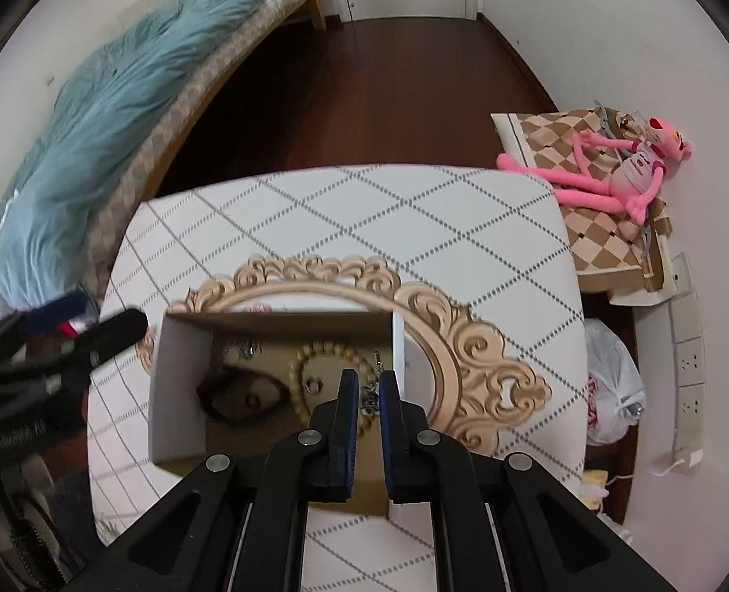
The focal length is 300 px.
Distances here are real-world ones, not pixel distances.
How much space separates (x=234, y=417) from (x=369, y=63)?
5.065 feet

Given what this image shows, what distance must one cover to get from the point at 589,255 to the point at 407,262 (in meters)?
0.449

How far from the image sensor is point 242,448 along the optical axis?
216 mm

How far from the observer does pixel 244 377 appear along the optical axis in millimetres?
236

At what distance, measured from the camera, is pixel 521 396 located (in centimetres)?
20.1

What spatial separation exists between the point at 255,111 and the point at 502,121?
1.052m

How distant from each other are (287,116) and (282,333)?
44.90 inches

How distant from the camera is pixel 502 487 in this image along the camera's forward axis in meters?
0.060

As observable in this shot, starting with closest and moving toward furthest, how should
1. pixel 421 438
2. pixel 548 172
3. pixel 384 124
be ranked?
pixel 421 438
pixel 548 172
pixel 384 124

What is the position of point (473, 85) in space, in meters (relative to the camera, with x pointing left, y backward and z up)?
(-0.467, -0.985, 0.917)

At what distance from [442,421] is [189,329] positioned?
21.7cm

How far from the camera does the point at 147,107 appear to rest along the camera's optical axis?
0.397 m

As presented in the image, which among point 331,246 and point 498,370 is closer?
point 498,370

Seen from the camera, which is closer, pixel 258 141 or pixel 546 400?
pixel 546 400

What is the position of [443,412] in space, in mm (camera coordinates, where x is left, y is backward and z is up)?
(-60, -208, -88)

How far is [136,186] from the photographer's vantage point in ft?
1.417

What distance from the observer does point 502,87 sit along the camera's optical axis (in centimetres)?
96.7

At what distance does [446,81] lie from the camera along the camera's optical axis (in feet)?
3.308

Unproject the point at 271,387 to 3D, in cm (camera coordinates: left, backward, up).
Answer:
(7.7, -23.1, -7.5)

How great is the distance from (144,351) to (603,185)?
0.863 m

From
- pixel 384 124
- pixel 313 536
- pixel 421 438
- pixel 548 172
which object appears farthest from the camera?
pixel 384 124

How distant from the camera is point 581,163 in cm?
49.8

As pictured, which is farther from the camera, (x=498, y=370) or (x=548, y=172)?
(x=548, y=172)
